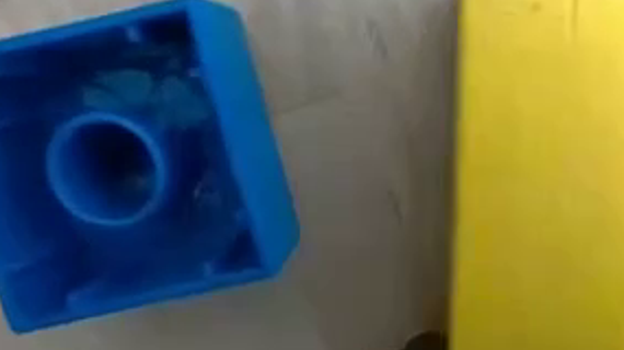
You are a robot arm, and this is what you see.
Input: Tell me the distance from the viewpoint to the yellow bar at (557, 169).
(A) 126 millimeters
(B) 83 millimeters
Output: (B)
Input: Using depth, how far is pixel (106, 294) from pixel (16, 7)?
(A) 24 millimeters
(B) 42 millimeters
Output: (B)
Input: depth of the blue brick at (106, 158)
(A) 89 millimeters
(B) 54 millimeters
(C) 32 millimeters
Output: (A)
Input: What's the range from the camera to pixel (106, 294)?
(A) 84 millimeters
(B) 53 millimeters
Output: (A)
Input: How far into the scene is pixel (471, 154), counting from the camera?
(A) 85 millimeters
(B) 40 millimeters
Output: (A)
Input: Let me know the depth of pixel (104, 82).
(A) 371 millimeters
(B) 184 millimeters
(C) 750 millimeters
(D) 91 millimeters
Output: (D)
